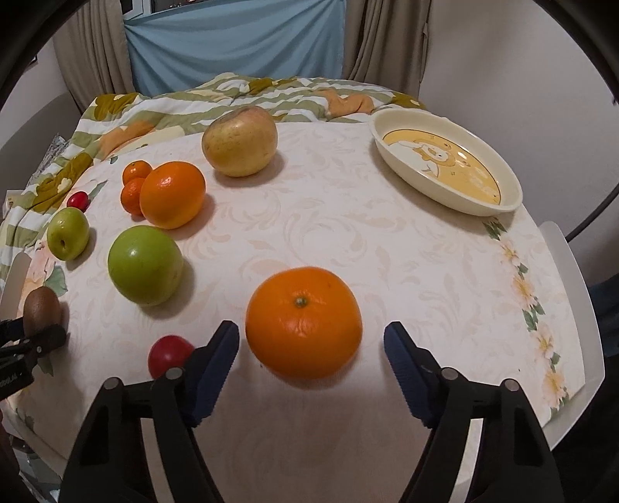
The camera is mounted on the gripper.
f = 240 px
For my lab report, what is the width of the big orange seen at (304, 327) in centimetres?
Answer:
About 5.5cm.
